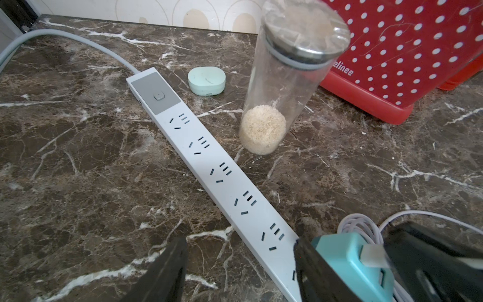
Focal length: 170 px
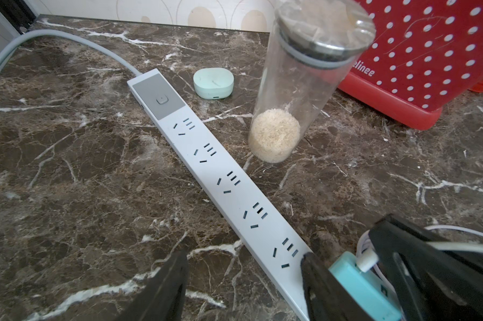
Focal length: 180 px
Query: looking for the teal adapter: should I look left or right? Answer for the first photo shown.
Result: right
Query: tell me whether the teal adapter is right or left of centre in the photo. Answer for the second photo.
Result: right
